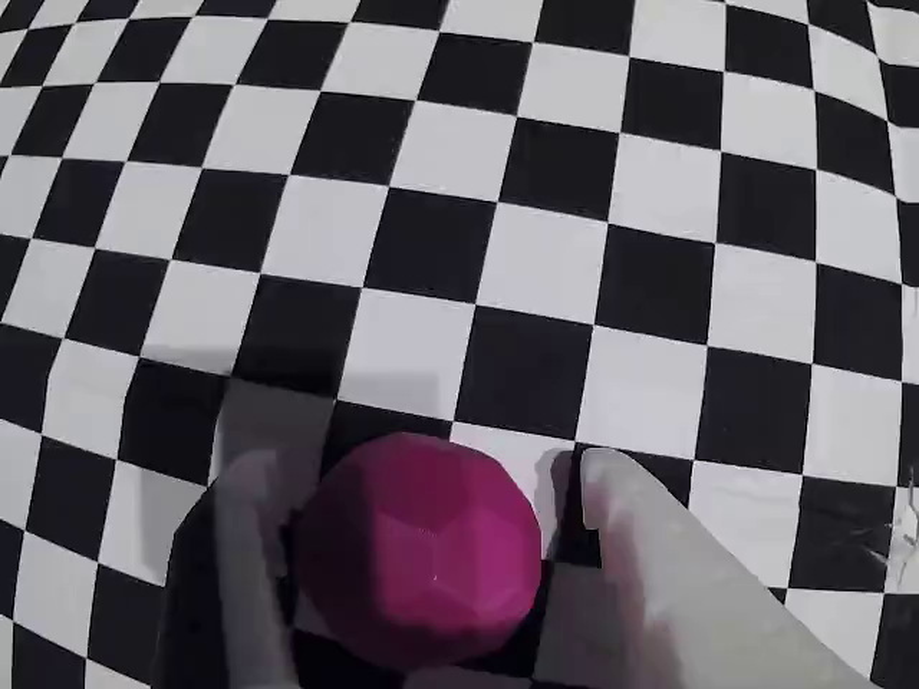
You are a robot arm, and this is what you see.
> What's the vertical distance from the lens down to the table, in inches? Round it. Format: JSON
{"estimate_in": 5}
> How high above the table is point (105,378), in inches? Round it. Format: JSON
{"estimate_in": 0}
